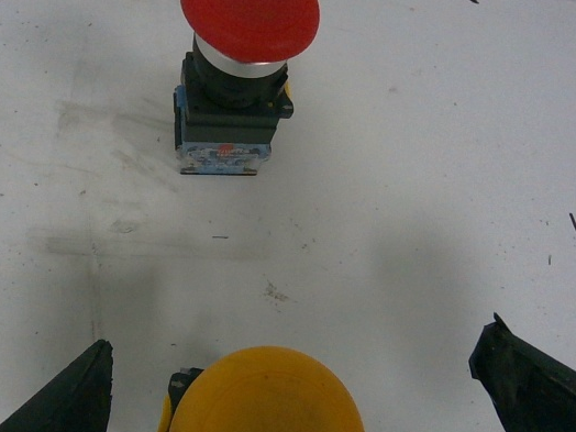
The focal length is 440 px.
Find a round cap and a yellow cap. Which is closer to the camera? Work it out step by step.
Round cap: pixel (259, 18), depth ≈ 11.5 cm
Yellow cap: pixel (267, 429), depth ≈ 7.8 cm
Compare the depths: 7.8 < 11.5
Closer: yellow cap
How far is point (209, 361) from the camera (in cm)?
15.5
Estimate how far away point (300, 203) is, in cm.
18.3
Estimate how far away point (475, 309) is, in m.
0.182
